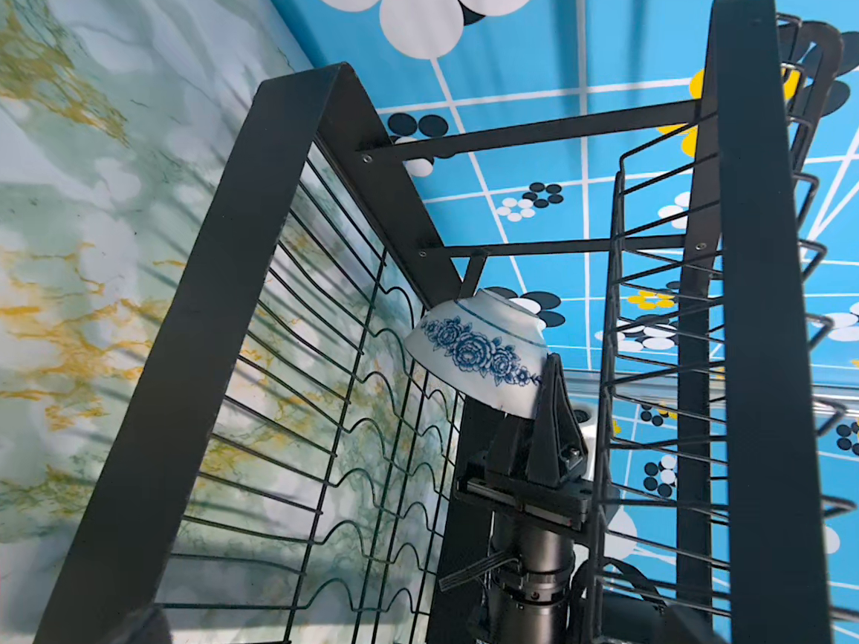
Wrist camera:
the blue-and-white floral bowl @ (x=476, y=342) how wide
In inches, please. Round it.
3 inches.
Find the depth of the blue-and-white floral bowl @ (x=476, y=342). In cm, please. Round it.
34 centimetres.
